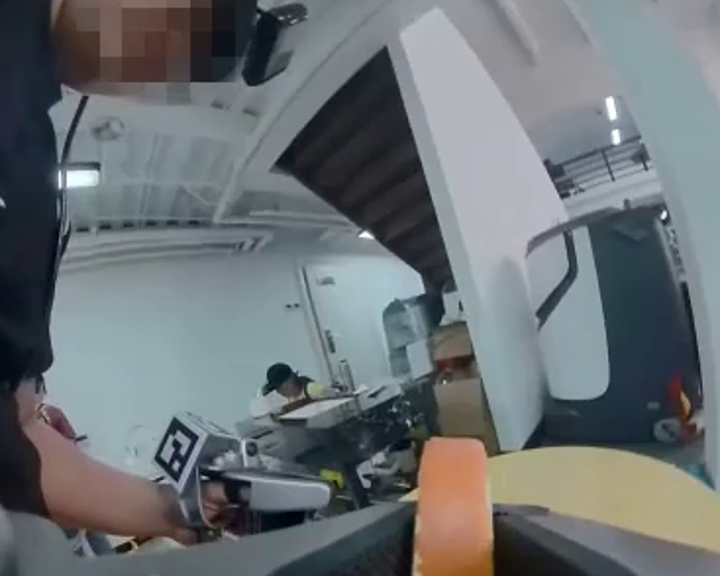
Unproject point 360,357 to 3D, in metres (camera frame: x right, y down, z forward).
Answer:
(-0.022, 0.930, 4.006)

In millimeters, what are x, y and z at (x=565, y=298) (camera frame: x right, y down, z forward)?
(830, 10, 1027)

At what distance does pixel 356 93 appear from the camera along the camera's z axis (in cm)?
193.5

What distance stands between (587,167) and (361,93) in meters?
5.55

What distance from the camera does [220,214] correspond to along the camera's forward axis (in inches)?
108.27

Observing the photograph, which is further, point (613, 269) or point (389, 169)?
point (389, 169)

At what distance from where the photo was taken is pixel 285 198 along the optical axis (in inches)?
122.21

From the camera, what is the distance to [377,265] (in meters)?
4.72

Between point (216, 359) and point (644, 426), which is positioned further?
point (216, 359)

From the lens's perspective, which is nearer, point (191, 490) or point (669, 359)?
point (191, 490)

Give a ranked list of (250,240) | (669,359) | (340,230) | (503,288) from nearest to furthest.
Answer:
1. (669,359)
2. (503,288)
3. (250,240)
4. (340,230)

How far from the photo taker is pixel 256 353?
3268 mm

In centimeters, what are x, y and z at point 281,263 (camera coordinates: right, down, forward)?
(-95.4, -30.7, 380.3)

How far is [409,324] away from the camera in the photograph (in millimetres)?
2437

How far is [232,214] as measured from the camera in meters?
2.97

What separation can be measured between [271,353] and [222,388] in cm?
65.4

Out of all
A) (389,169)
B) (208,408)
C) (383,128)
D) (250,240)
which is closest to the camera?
(383,128)

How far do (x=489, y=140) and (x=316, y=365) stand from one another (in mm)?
2972

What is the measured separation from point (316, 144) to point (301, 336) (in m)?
2.15

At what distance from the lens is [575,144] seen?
4996 mm

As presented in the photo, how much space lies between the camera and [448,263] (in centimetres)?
316.4

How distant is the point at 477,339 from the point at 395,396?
0.43 m

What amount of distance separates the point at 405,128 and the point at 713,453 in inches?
95.66
